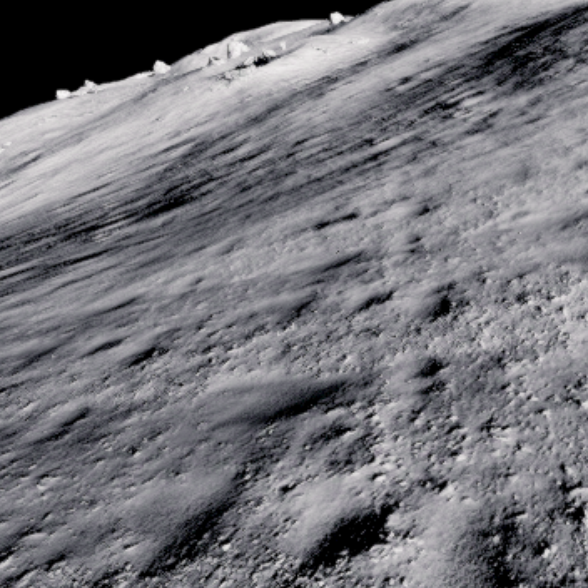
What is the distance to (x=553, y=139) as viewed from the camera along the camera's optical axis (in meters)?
11.7

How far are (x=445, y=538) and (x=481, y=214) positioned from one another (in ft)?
22.9

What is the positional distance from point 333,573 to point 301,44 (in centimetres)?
5089

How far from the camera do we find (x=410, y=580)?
10.5 ft

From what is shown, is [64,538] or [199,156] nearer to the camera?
[64,538]

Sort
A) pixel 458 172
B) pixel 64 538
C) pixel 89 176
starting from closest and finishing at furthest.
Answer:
1. pixel 64 538
2. pixel 458 172
3. pixel 89 176

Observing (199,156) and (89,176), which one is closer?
(199,156)

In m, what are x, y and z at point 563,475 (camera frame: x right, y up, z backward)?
(1.95, -1.31, -3.65)

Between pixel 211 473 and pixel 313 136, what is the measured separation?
63.0 ft

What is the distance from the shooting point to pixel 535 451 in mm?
3945

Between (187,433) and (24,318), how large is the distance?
23.2 feet

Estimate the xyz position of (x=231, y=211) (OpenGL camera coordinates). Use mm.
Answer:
(-1660, 2322, -15223)

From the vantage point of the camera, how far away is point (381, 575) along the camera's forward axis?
3.29 meters

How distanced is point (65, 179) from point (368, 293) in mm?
29680

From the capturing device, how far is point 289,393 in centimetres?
577

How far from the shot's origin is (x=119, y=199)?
2310cm

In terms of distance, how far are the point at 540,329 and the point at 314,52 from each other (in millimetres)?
42309

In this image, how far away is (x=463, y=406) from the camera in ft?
15.5

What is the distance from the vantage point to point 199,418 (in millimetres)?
5738

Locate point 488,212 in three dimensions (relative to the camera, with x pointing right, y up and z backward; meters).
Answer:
(3.51, 1.46, -9.22)

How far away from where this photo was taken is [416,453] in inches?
169

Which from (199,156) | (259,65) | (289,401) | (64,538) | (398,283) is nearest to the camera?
(64,538)
